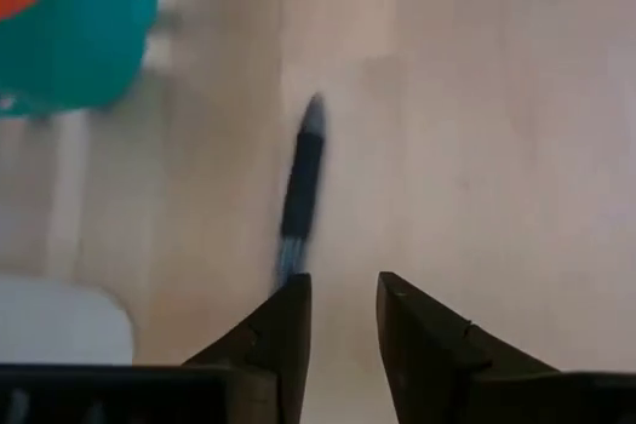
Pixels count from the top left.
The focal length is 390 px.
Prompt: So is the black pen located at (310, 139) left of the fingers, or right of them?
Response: Left

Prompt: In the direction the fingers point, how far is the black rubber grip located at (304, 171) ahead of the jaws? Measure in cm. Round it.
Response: About 5 centimeters

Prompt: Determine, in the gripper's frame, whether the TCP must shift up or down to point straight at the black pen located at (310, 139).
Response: Up

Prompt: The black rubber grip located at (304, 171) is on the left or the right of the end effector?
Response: Left

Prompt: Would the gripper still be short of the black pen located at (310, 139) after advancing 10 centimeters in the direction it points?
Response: No

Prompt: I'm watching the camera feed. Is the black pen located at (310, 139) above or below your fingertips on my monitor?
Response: Above

